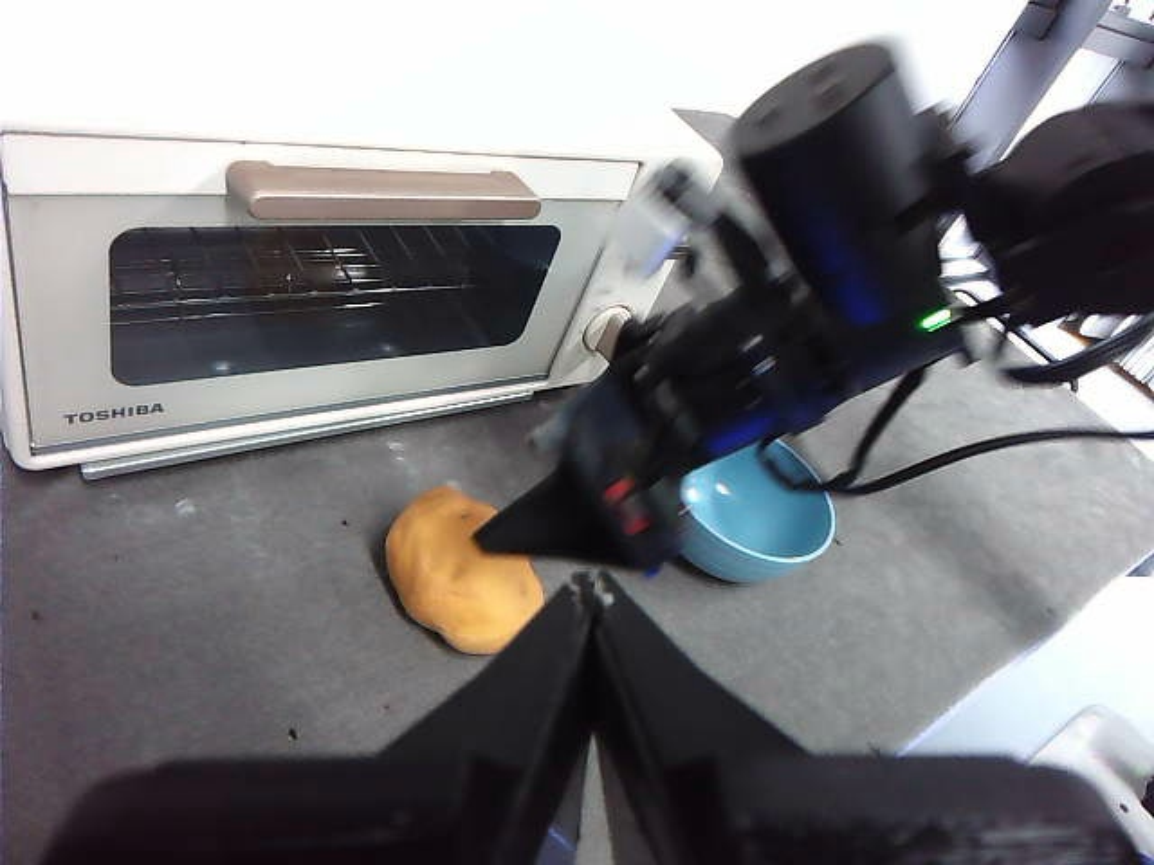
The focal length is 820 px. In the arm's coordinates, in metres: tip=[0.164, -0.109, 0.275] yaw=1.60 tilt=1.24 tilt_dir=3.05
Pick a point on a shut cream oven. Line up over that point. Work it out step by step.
Shut cream oven: at (327, 291)
Spot straight below the gripper: below the image
Error right in the image ≈ -0.087 m
Error up in the image ≈ 0.274 m
Image right, in the arm's axes = (cos(yaw), sin(yaw)) = (cos(1.60), sin(1.60)) = (-0.029, 1.000)
Image up, in the arm's axes = (-sin(yaw), cos(yaw)) = (-1.000, -0.029)
Move = error right × image right + error up × image up = -0.087 × (-0.029, 1.000) + 0.274 × (-1.000, -0.029) = (-0.271, -0.095) m
Goal = tip + move = (0.164, -0.109) + (-0.271, -0.095) = (-0.107, -0.204) m
Distance to move = √((-0.271)² + (-0.095)²) = 0.287 m
Lined up already (within 0.02 m)? 0.287 ≥ 0.02, so no
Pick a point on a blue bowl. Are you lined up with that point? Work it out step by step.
Blue bowl: at (767, 523)
Spot straight below the gripper: below the image
Error right in the image ≈ 0.207 m
Error up in the image ≈ 0.298 m
Image right, in the arm's axes = (cos(yaw), sin(yaw)) = (cos(1.60), sin(1.60)) = (-0.029, 1.000)
Image up, in the arm's axes = (-sin(yaw), cos(yaw)) = (-1.000, -0.029)
Move = error right × image right + error up × image up = 0.207 × (-0.029, 1.000) + 0.298 × (-1.000, -0.029) = (-0.304, 0.198) m
Goal = tip + move = (0.164, -0.109) + (-0.304, 0.198) = (-0.140, 0.089) m
Distance to move = √((-0.304)² + 0.198²) = 0.363 m
Lined up (within 0.02 m)? 0.363 ≥ 0.02, so no
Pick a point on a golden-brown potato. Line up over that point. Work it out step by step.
Golden-brown potato: at (460, 568)
Spot straight below the gripper: below the image
Error right in the image ≈ 0.007 m
Error up in the image ≈ 0.183 m
Image right, in the arm's axes = (cos(yaw), sin(yaw)) = (cos(1.60), sin(1.60)) = (-0.029, 1.000)
Image up, in the arm's axes = (-sin(yaw), cos(yaw)) = (-1.000, -0.029)
Move = error right × image right + error up × image up = 0.007 × (-0.029, 1.000) + 0.183 × (-1.000, -0.029) = (-0.183, 0.002) m
Goal = tip + move = (0.164, -0.109) + (-0.183, 0.002) = (-0.019, -0.107) m
Distance to move = √((-0.183)² + 0.002²) = 0.183 m
Lined up already (within 0.02 m)? 0.183 ≥ 0.02, so no
